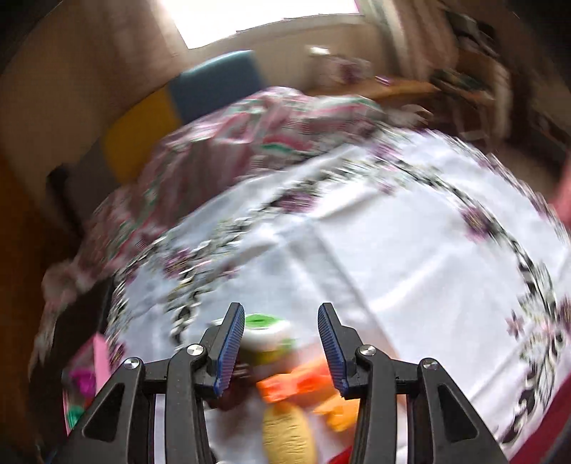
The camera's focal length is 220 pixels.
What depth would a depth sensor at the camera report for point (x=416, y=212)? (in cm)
Around 24.9 cm
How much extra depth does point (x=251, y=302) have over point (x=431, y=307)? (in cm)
Around 8.0 cm
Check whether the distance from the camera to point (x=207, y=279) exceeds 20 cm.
Yes
